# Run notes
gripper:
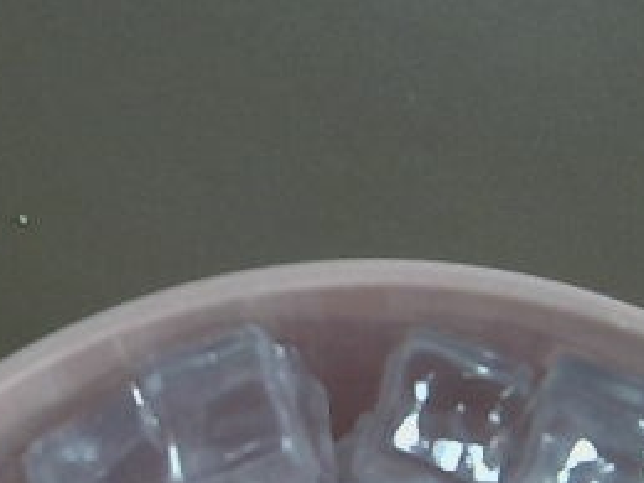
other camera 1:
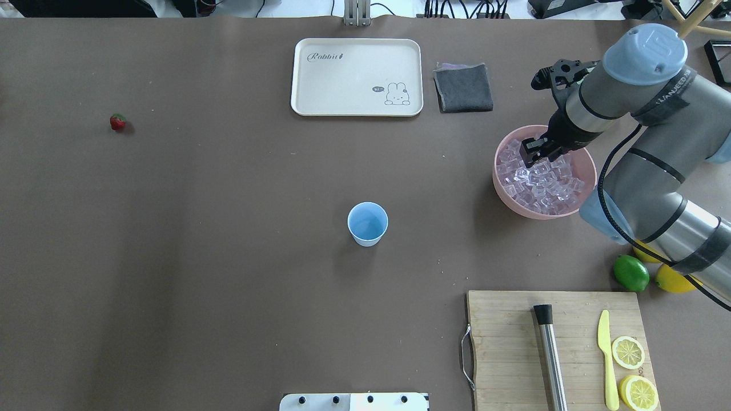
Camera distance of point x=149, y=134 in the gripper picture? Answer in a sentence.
As far as I can tell, point x=149, y=134 in the gripper picture is 25.0 cm from the camera.

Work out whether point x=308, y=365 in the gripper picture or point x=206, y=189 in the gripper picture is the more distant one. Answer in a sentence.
Of the pair point x=308, y=365 in the gripper picture and point x=206, y=189 in the gripper picture, the one farther out is point x=206, y=189 in the gripper picture.

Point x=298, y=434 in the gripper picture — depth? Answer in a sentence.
The depth of point x=298, y=434 in the gripper picture is 18.2 cm.

